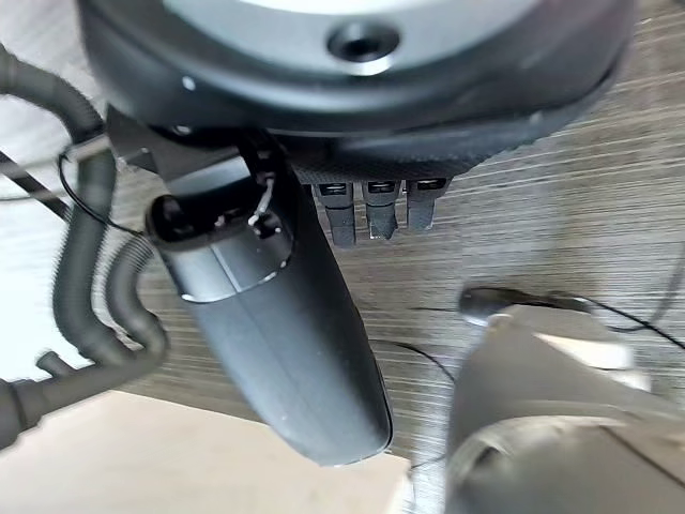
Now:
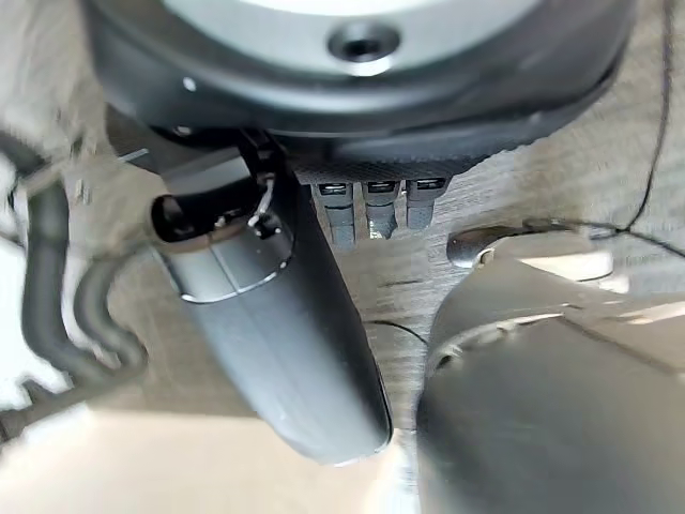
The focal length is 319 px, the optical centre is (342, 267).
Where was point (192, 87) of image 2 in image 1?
on the gripper
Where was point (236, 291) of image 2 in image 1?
moved
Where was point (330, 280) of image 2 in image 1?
on the gripper
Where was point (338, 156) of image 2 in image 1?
on the gripper
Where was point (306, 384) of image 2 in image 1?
moved
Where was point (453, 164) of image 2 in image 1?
on the gripper
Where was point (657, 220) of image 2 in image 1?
out of view
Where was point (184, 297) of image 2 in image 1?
on the gripper
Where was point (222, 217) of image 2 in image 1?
on the gripper
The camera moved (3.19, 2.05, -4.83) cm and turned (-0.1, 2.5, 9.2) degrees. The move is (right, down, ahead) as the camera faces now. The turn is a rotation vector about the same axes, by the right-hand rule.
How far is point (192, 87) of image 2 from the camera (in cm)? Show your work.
In image 1: it moves with the camera, so can't triangulate
Depth ≈ 4.6 cm
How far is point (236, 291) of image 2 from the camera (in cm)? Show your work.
In image 1: it moved, so can't triangulate
Depth ≈ 6.5 cm
